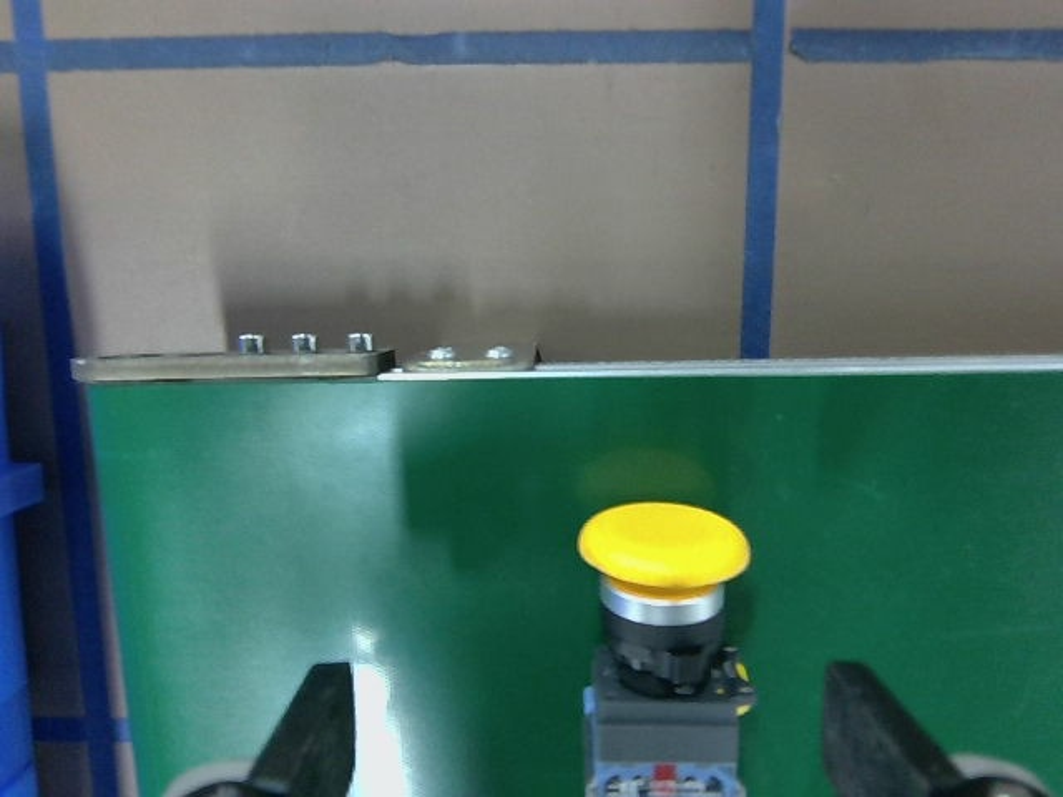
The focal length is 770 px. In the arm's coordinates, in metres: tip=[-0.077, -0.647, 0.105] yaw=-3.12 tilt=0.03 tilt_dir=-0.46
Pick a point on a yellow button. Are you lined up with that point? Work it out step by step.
Yellow button: pixel (676, 548)
Going straight down, the gripper lands at: (587, 600)
Error right in the picture ≈ 0.020 m
Error up in the picture ≈ 0.019 m
Picture right, in the arm's axes = (cos(yaw), sin(yaw)) = (cos(-3.12), sin(-3.12)) = (-1.000, -0.022)
Picture up, in the arm's axes = (-sin(yaw), cos(yaw)) = (0.022, -1.000)
Move = error right × picture right + error up × picture up = 0.020 × (-1.000, -0.022) + 0.019 × (0.022, -1.000) = (-0.020, -0.019) m
New position = tip + move = (-0.077, -0.647) + (-0.020, -0.019) = (-0.097, -0.666) m
Length of the move = √((-0.020)² + (-0.019)²) = 0.028 m
Lined up (within 0.02 m)? 0.028 ≥ 0.02, so no
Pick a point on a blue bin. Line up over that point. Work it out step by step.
Blue bin: pixel (20, 480)
Going straight down, the gripper lands at: (587, 600)
Error right in the picture ≈ -0.190 m
Error up in the picture ≈ 0.025 m
Picture right, in the arm's axes = (cos(yaw), sin(yaw)) = (cos(-3.12), sin(-3.12)) = (-1.000, -0.022)
Picture up, in the arm's axes = (-sin(yaw), cos(yaw)) = (0.022, -1.000)
Move = error right × picture right + error up × picture up = -0.190 × (-1.000, -0.022) + 0.025 × (0.022, -1.000) = (0.191, -0.021) m
New position = tip + move = (-0.077, -0.647) + (0.191, -0.021) = (0.114, -0.668) m
Length of the move = √(0.191² + (-0.021)²) = 0.192 m
Lined up to begin with (within 0.02 m)? 0.192 ≥ 0.02, so no
